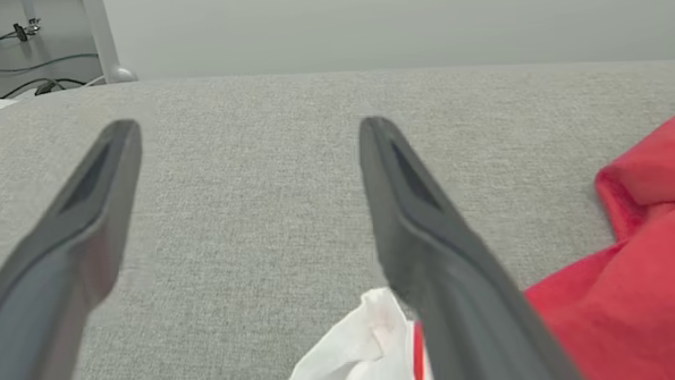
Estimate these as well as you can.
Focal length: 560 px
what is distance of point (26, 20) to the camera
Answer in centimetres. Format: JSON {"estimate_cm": 150.7}
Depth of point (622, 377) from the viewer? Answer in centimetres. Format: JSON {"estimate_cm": 22.4}
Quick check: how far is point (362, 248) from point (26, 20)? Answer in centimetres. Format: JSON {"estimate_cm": 164.1}
